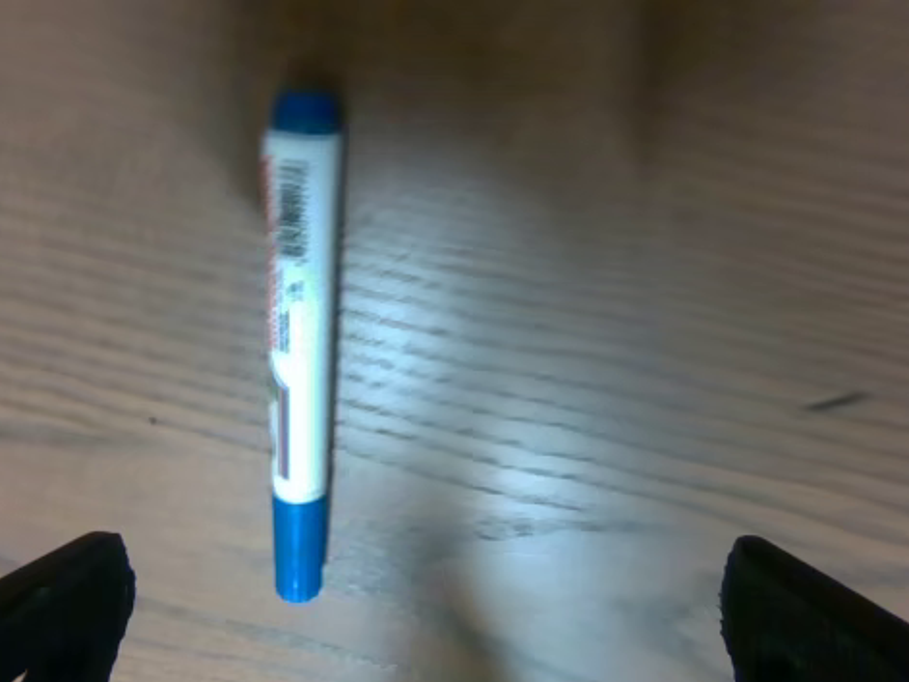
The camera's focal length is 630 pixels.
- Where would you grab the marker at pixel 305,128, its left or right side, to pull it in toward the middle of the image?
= right
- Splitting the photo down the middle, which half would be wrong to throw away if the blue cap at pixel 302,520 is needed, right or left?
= left
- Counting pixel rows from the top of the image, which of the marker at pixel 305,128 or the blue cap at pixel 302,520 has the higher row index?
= the blue cap
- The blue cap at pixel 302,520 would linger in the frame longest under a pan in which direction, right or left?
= left
